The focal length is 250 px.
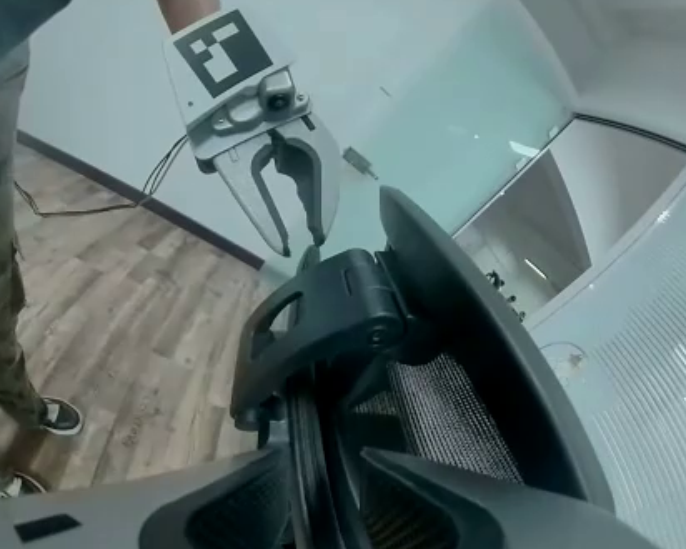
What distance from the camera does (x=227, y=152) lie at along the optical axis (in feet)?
0.626

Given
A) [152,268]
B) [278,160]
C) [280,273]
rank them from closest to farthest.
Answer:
[278,160] < [152,268] < [280,273]

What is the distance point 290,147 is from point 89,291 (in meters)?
1.220

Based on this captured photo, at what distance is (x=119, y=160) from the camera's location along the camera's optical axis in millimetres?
1305

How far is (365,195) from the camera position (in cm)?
153.3

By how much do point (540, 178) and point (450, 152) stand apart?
939 mm

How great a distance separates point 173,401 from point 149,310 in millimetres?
459

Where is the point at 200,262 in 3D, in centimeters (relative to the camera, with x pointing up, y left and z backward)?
(10.2, 87.6, -143.6)

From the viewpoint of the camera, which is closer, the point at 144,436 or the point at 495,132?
the point at 144,436

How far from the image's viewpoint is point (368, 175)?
4.833 ft

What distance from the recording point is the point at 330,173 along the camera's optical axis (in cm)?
22.2

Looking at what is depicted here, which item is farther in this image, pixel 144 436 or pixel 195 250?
pixel 195 250

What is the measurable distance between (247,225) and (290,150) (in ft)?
4.959

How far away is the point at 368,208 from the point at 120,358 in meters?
1.504

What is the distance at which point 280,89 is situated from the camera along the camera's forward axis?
0.555ft

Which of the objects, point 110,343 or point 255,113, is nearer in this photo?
point 255,113

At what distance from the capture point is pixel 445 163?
147.4 cm

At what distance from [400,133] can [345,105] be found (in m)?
0.336

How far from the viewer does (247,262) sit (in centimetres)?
172.0

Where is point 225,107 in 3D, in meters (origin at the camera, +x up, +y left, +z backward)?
(0.134, 0.087, -0.172)

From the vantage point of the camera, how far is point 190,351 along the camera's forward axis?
3.191 feet

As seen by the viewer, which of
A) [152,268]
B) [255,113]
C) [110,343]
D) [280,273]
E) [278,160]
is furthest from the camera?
[280,273]

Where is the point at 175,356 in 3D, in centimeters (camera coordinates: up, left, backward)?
(-33.2, 71.8, -90.2)
